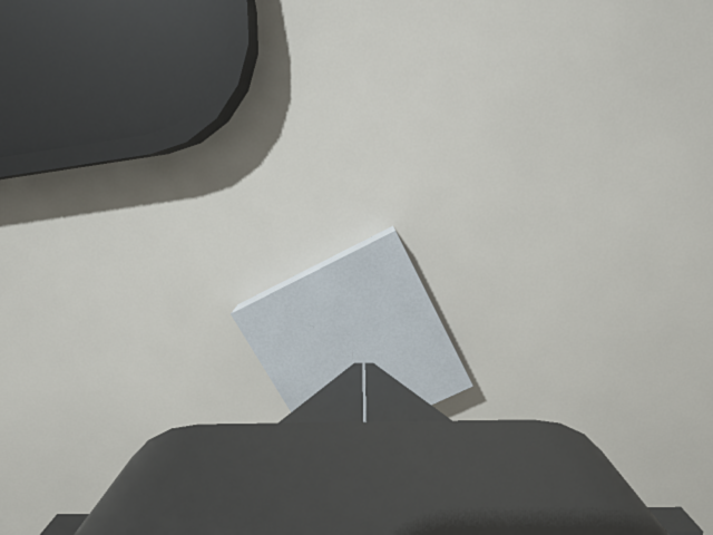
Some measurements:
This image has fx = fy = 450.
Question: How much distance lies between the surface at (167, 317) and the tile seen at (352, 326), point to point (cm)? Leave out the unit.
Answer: 6

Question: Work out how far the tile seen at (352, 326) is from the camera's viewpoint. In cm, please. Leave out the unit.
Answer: 14

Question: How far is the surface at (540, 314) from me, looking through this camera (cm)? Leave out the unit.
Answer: 15

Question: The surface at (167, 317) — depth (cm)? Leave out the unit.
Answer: 15

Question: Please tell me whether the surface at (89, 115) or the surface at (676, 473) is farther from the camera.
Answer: surface at (676, 473)

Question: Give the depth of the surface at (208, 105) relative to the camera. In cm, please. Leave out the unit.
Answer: 13

